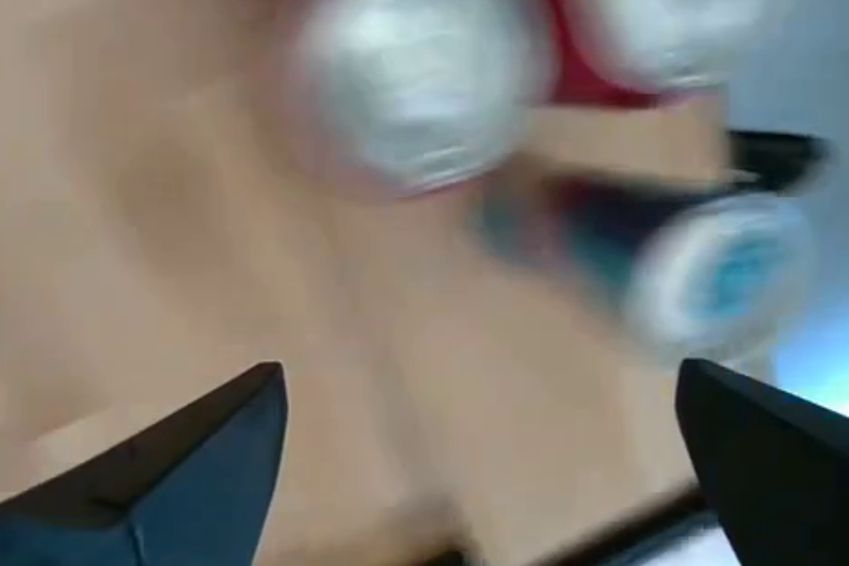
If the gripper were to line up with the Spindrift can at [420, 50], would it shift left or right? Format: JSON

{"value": "left"}

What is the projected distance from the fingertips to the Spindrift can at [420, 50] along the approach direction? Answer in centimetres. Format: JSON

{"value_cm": 7.5}

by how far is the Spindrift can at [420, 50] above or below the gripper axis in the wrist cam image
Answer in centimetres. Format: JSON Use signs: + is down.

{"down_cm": -6.1}

